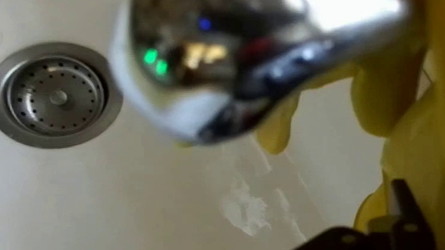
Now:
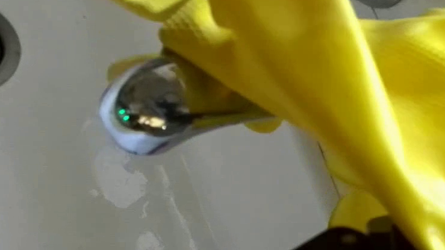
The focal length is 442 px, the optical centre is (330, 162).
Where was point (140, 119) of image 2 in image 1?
[190, 57]
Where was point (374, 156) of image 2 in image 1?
moved
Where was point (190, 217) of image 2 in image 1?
hidden
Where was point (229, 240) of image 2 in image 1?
out of view
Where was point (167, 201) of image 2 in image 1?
[290, 226]
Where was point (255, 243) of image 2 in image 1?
out of view
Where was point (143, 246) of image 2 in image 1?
out of view
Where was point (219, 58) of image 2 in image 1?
out of view
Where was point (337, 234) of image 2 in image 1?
on the gripper
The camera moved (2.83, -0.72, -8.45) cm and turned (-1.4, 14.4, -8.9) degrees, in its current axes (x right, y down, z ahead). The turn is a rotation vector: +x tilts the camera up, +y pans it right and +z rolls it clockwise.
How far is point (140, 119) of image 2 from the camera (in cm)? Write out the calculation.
Match in image 1: (190, 57)
Lens distortion: small
Corrected for the turn = (190, 57) rotated by (1.4, -14.4, 8.9) degrees = (75, 0)
Shift in y = 0 - 119 = -119 px
Pixels from centre = 0 - 162 = -162 px
Depth = (focal length * move down - pixels from centre * move ahead) / shift = (442 * (-0.72) - (-162) * (-8.45)) / (-119) = (-318.24 - 1368.9) / (-119) = -1687.14 / (-119) = 14.2 cm
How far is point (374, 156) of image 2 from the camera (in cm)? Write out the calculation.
Match in image 1: it moved, so can't triangulate
Depth ~ 10.6 cm
